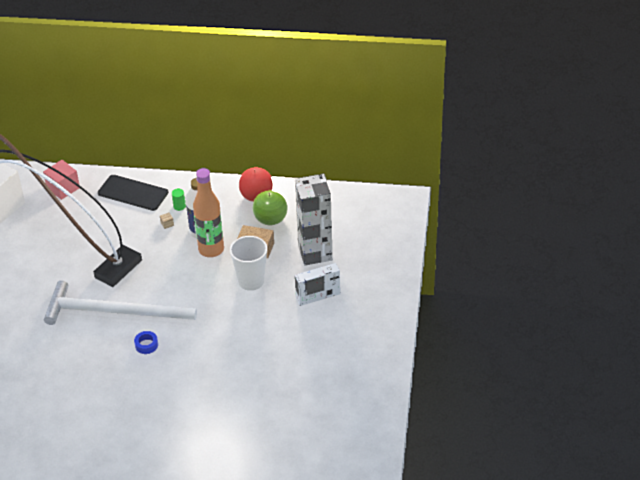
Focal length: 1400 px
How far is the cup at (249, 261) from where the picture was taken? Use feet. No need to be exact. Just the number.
10
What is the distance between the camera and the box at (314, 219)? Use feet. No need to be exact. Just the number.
10
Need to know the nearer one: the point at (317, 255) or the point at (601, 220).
point at (317, 255)
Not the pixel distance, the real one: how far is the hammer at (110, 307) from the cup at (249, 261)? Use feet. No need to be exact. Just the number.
1
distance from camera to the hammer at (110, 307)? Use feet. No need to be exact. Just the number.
10
